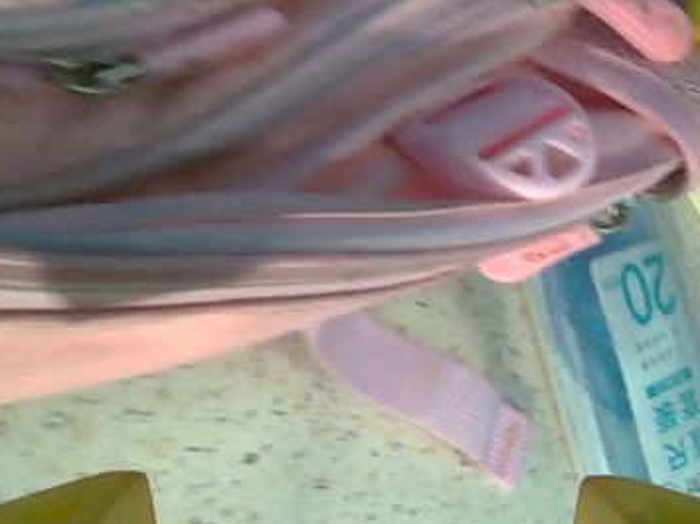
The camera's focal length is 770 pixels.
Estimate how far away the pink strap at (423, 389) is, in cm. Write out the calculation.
Actual span ≈ 2.5 cm
Endpoints: (406, 418), (445, 356)
Span in the image = √((445 − 406)² + (418 − 356)²) = 73 px
Distance = focal length × actual span ÷ span in the image = 770 × 2.5 ÷ 73 = 26.4 cm
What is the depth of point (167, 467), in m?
0.207
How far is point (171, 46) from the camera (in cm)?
14.8
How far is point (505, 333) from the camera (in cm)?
27.6
